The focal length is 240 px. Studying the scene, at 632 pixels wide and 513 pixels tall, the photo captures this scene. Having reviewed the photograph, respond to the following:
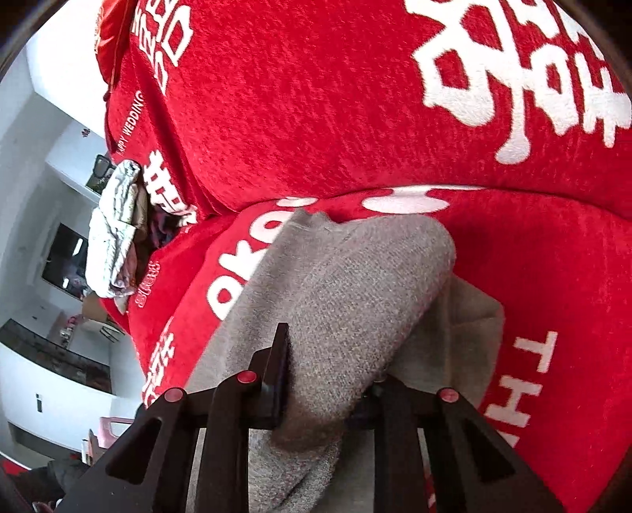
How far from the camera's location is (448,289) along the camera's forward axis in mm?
143

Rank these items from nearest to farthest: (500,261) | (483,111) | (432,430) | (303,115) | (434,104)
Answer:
1. (432,430)
2. (483,111)
3. (434,104)
4. (500,261)
5. (303,115)

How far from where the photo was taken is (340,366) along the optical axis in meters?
0.079

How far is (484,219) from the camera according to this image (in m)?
0.175

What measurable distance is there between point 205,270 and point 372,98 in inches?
16.52

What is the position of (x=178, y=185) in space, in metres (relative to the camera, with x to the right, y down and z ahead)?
(-0.336, -0.214, 0.532)

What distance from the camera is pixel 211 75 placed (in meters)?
0.207

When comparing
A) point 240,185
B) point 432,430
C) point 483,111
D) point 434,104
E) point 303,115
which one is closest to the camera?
point 432,430

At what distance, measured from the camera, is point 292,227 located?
262 millimetres

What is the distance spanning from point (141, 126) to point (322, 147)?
621 mm

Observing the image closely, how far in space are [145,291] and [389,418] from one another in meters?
0.850

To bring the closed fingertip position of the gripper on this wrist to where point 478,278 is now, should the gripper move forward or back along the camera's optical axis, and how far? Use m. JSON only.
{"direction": "forward", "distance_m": 0.028}

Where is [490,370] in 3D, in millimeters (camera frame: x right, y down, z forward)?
(112, 62, 110)

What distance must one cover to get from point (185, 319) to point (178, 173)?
356 millimetres

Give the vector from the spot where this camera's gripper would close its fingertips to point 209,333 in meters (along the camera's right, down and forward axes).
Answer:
(-0.146, 0.057, 0.194)

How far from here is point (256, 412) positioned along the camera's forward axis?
0.209 feet

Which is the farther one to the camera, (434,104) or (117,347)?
(117,347)

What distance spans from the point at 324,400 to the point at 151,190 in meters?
0.938

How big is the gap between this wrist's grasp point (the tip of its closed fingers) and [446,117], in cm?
17.7

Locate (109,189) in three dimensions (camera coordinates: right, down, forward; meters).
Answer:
(-0.791, -0.316, 0.678)

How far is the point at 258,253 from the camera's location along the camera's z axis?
361mm

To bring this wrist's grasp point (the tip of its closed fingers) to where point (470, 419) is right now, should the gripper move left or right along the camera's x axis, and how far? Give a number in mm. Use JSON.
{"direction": "right", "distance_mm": 46}

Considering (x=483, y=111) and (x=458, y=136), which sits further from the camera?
(x=458, y=136)

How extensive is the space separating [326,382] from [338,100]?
0.204m

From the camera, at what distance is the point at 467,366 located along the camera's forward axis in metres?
0.116

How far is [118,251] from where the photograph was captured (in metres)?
0.692

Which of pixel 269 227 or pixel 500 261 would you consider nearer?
pixel 500 261
